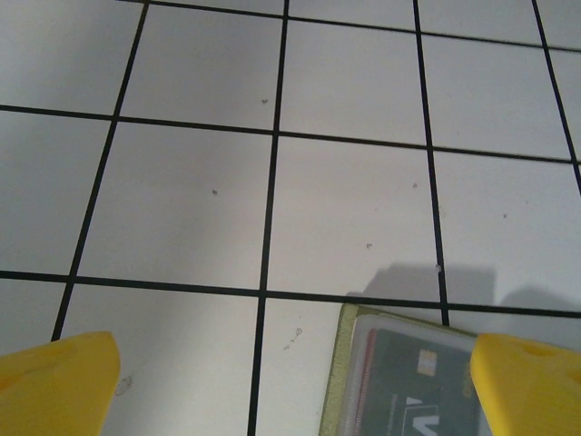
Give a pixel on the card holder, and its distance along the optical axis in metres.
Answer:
[337,381], 0.178 metres

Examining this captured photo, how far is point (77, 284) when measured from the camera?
0.184 meters

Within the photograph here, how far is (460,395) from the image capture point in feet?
0.584

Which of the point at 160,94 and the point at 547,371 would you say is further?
the point at 160,94

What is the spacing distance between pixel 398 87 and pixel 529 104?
95mm

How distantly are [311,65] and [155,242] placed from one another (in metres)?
0.157

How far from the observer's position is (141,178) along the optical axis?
0.208 meters

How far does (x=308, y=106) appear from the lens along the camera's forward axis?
0.769 feet

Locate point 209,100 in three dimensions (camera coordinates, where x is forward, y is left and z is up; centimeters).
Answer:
(23.0, 5.1, 7.7)

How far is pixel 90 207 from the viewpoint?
199 mm

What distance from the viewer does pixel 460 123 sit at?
240 mm

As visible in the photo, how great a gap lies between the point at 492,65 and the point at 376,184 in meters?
0.139

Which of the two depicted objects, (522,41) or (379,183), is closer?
(379,183)

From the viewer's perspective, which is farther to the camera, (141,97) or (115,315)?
(141,97)

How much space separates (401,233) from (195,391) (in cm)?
13.8

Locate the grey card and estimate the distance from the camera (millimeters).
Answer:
(408, 393), 177 millimeters

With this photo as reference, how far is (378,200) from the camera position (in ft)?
0.705

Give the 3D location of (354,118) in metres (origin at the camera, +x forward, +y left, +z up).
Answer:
(0.234, -0.043, 0.066)

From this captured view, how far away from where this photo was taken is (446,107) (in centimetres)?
24.4
